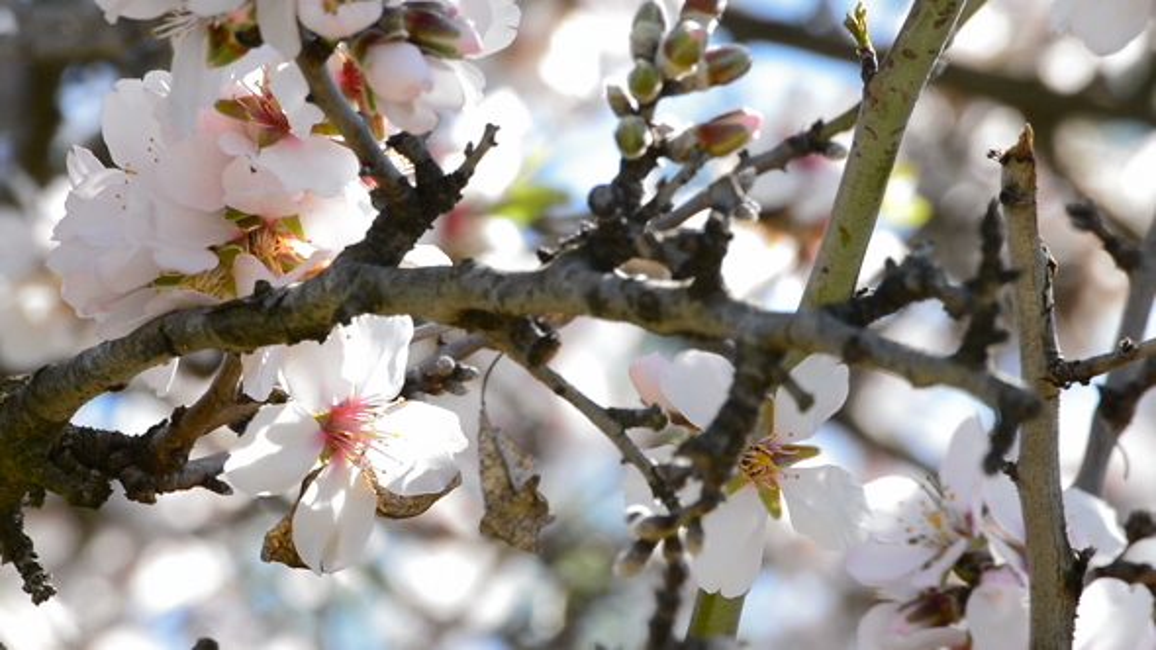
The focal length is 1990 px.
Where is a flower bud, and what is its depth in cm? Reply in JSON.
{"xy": [727, 132], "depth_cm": 29.9}
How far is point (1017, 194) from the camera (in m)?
0.311
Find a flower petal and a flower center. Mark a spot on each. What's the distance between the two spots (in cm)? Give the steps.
Flower petal: pixel (334, 517), depth ≈ 33.1 cm
Flower center: pixel (770, 459), depth ≈ 33.7 cm
Difference in the image plane ≈ 7.4 cm
Depth difference = 33.7 − 33.1 = 0.6 cm
Total distance = √(difference in the image plane² + depth difference²) = √(7.4² + 0.6²) = 7.4 cm
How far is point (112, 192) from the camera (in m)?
0.333
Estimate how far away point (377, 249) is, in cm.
30.2
